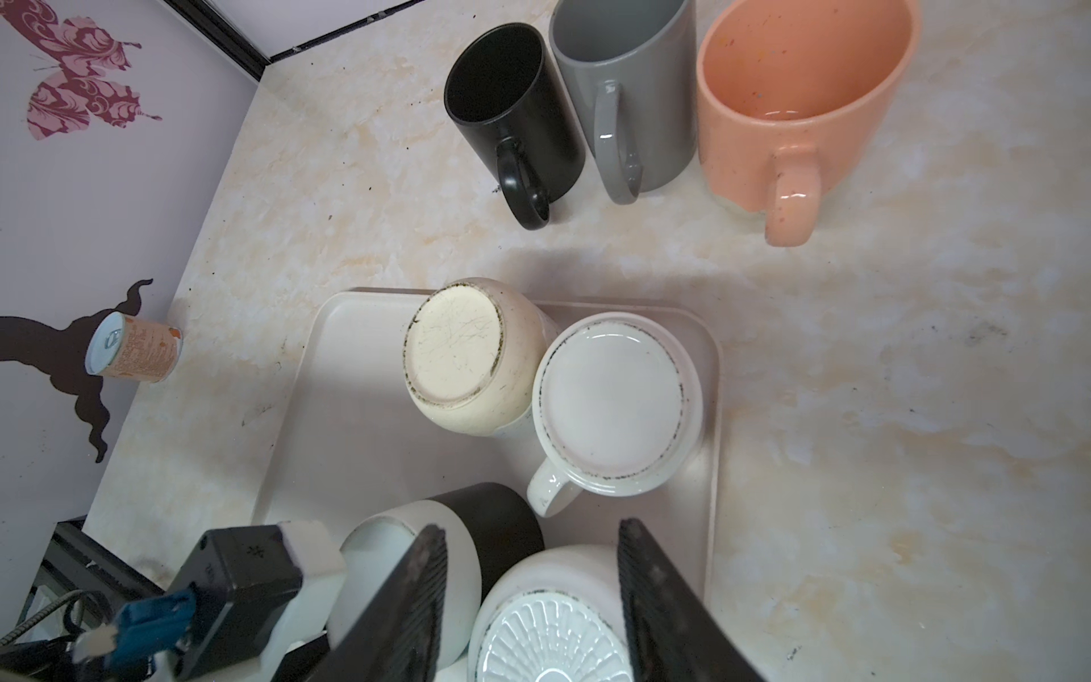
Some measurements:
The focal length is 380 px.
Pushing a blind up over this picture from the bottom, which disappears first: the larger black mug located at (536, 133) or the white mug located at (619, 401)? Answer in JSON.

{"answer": "the white mug"}

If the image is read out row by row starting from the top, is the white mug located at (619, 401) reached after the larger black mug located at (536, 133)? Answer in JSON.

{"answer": "yes"}

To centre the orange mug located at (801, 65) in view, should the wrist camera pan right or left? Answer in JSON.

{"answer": "right"}

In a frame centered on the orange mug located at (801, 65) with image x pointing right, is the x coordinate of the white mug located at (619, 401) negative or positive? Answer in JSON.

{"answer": "negative"}

